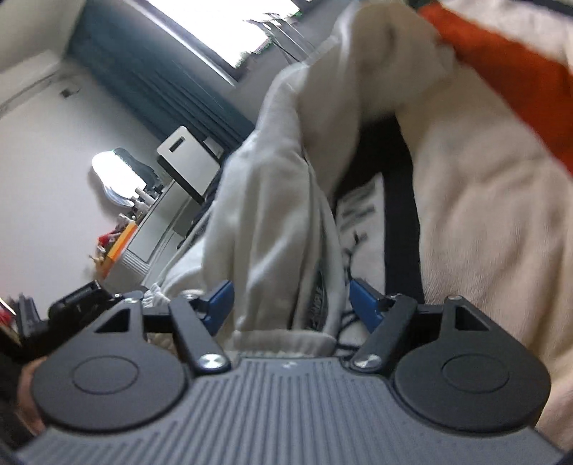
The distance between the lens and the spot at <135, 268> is 1.1 m.
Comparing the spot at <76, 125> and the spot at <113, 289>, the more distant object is the spot at <76, 125>.
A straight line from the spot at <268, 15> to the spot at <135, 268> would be 1.7 m long.
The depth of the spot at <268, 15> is 1.3 m.
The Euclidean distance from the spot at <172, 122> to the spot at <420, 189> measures 2.2 m.
